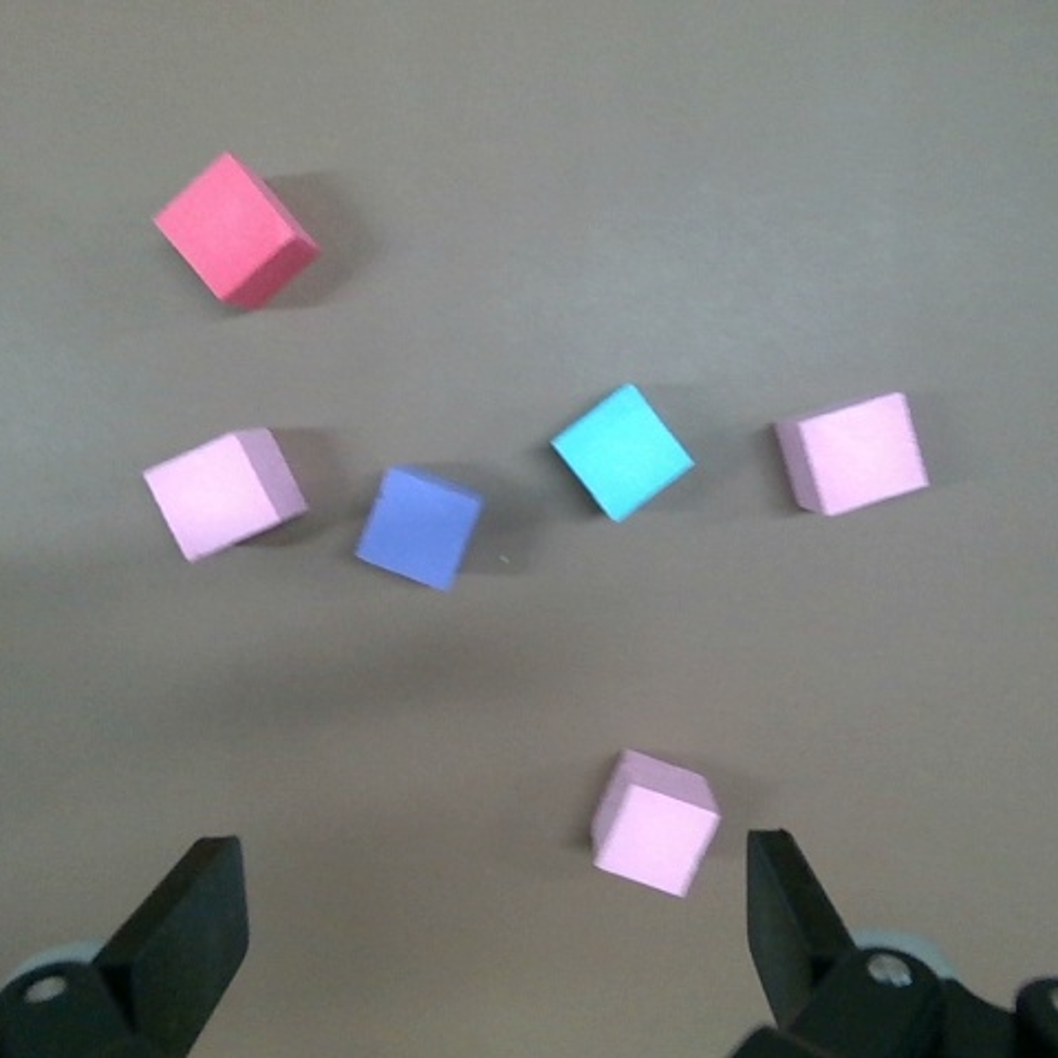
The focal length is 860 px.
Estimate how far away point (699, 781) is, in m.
0.580
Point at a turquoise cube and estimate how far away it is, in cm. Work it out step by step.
Pixel: (620, 450)
Opposite edges: (591, 412), (654, 494)
Apparent span = √((654 − 591)² + (494 − 412)²) = 103 px
Physical span ≈ 6.1 cm
Depth = focal length × physical span ÷ apparent span = 860 × 6.1 ÷ 103 = 50.9 cm
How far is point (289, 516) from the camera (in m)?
0.528
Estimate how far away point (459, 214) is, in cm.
54.2
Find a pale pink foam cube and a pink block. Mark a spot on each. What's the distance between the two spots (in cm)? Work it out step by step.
Pale pink foam cube: pixel (228, 490), depth ≈ 50.7 cm
Pink block: pixel (228, 221), depth ≈ 48.6 cm
Gap in the image plane ≈ 15.3 cm
Depth gap = 50.7 − 48.6 = 2.1 cm
Total distance = √(gap in the image plane² + depth gap²) = √(15.3² + 2.1²) = 15.4 cm
